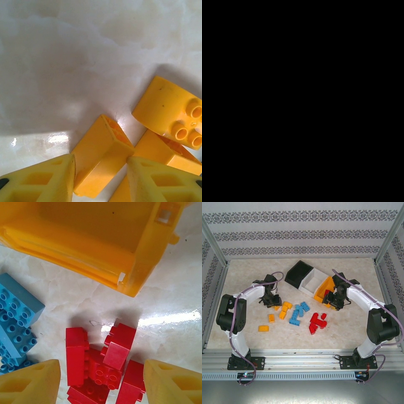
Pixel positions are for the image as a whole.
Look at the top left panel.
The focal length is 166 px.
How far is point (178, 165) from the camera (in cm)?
10.0
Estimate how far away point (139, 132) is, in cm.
12.4
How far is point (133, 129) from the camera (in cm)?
12.1
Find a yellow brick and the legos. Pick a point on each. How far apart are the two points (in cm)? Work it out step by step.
Yellow brick: pixel (102, 145), depth ≈ 9.0 cm
Legos: pixel (175, 114), depth ≈ 10.1 cm
Gap in the image plane ≈ 4.7 cm
Depth gap = 10.1 - 9.0 = 1.1 cm
Total distance = √(gap in the image plane² + depth gap²) = √(4.7² + 1.1²) = 4.8 cm
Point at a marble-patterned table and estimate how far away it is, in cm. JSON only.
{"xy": [53, 63], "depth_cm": 9.3}
